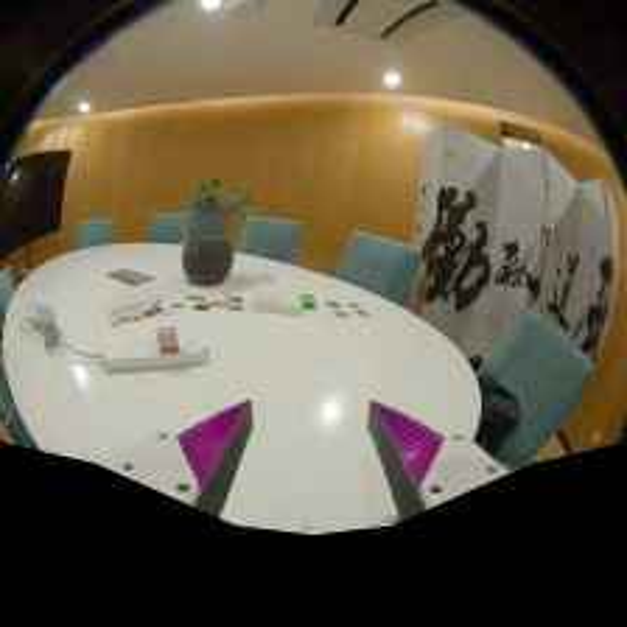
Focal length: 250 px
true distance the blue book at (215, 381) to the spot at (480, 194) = not in this picture
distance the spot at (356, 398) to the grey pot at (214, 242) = 66.6 cm
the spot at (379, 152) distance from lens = 222.6 cm
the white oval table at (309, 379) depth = 45.4 cm
